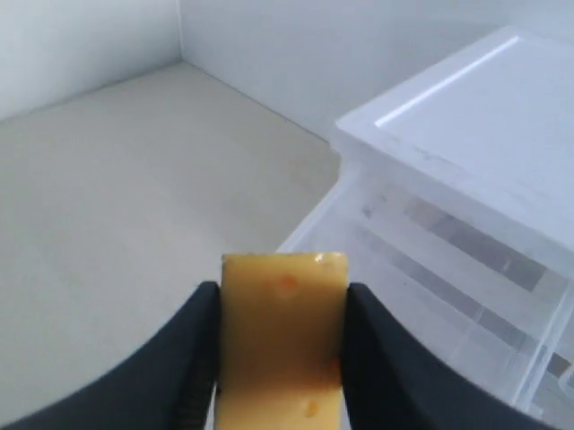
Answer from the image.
Q: In this image, is the yellow sponge at 282,349 less than 3cm from the tips of the fingers?
A: yes
